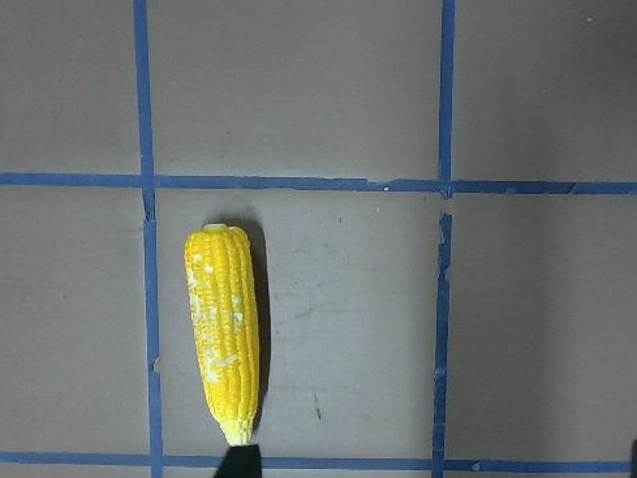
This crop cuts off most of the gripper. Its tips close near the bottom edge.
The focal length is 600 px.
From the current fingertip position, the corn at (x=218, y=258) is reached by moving 14.6 cm to the left, 1.1 cm up and 29.1 cm forward.
